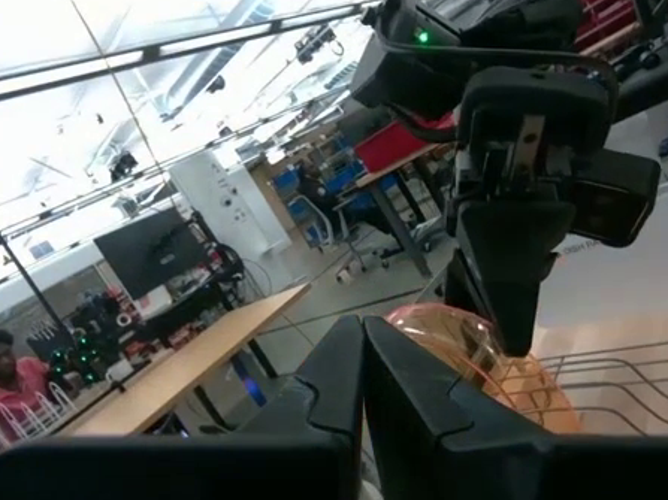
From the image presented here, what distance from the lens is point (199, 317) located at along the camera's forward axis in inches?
115.96

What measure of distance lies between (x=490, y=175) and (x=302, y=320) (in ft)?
13.318

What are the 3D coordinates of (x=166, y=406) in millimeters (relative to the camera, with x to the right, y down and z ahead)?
(-594, 556, 1691)

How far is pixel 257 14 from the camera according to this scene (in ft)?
11.886

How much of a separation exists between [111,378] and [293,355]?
154.7 centimetres

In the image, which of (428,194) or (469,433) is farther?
(428,194)

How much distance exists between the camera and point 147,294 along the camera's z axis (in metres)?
2.774

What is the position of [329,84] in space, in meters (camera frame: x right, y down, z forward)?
(-0.046, -1.562, 4.558)

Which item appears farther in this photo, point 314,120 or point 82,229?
point 314,120

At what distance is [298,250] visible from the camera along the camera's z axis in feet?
15.038

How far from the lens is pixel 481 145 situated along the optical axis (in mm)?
251

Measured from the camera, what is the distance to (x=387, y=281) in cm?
395.4

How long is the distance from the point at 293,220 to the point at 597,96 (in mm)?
4422

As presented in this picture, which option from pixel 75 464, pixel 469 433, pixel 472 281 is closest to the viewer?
pixel 75 464

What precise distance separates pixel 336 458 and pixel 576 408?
50.1 cm

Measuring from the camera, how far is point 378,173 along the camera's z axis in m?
3.178

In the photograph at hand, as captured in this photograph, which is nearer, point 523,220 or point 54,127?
point 523,220

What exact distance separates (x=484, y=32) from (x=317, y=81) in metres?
4.484

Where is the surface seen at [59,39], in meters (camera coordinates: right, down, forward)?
(-1.558, -1.194, 2.671)

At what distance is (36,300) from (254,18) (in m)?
2.499

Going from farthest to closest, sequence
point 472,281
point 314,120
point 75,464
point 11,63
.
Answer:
point 314,120, point 11,63, point 472,281, point 75,464

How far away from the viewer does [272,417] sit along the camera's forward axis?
0.061m

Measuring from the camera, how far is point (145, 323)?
9.343 ft
